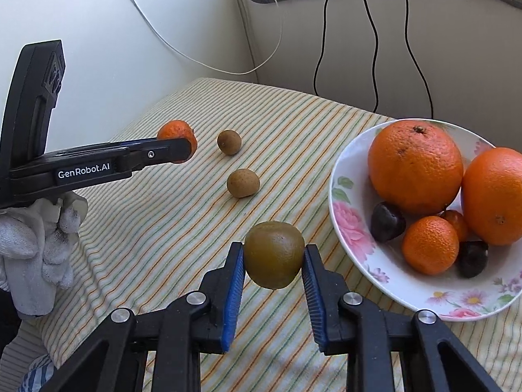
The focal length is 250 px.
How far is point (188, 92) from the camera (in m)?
0.41
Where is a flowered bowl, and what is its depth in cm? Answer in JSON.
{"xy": [355, 231], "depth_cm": 15.0}
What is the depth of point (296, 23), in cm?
40.1
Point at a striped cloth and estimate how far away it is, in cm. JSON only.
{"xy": [171, 223], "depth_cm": 21.7}
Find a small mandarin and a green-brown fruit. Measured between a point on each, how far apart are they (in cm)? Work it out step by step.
Small mandarin: at (430, 244), depth ≈ 12.0 cm
Green-brown fruit: at (274, 254), depth ≈ 10.8 cm
Difference across the image ≈ 9.0 cm
Depth difference = 12.0 - 10.8 = 1.2 cm
Distance = sqrt(difference across the image^2 + depth difference^2) = sqrt(9.0^2 + 1.2^2) = 9.1 cm
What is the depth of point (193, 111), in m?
0.36
